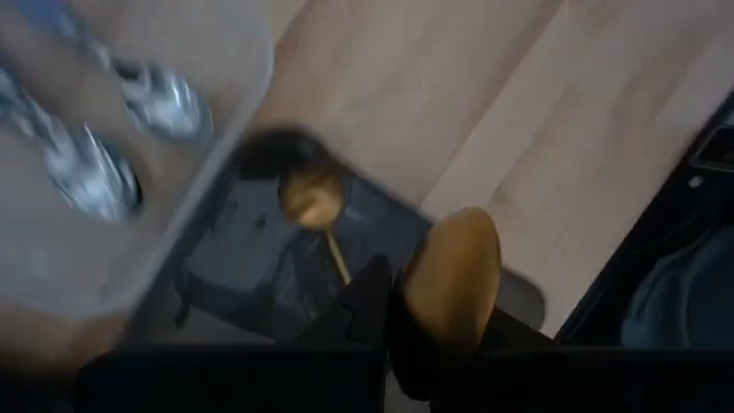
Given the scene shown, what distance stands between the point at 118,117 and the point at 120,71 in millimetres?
24

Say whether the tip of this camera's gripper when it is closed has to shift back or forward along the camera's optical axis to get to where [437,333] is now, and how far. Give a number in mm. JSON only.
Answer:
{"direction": "back", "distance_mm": 38}

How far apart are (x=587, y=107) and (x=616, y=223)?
0.379 ft

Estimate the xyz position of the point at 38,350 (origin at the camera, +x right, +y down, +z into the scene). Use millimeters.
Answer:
(-192, 81, 213)

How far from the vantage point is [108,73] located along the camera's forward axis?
194 mm

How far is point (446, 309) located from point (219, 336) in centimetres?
21.8

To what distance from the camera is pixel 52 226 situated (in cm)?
20.2

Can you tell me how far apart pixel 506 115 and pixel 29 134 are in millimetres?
291

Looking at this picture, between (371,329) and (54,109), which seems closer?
(371,329)

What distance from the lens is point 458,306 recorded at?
7.1 centimetres

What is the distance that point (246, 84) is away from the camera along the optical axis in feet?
0.717

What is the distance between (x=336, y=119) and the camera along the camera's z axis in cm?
24.0

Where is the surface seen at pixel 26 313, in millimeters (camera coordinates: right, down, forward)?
(-194, 59, 208)

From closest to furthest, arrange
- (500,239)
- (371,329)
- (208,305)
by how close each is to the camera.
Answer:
(371,329)
(208,305)
(500,239)

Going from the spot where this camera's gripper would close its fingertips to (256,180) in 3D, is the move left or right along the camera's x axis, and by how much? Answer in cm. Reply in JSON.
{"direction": "left", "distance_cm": 8.0}

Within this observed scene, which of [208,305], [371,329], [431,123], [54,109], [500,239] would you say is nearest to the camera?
[371,329]

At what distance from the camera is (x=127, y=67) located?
196 millimetres

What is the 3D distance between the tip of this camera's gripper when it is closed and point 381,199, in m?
0.154

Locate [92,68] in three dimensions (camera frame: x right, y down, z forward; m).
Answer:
(-0.144, -0.074, 0.191)

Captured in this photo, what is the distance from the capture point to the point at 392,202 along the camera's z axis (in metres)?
0.265

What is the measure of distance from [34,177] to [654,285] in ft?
1.616

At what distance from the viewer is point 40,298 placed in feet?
0.684

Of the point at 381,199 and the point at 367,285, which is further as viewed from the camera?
the point at 381,199

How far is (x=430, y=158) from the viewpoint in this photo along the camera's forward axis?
26.7 centimetres

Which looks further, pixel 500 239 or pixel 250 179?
pixel 500 239

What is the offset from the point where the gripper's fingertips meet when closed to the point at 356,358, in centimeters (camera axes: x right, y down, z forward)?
(-1.1, -0.5, -7.5)

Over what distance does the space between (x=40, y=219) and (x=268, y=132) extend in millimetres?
132
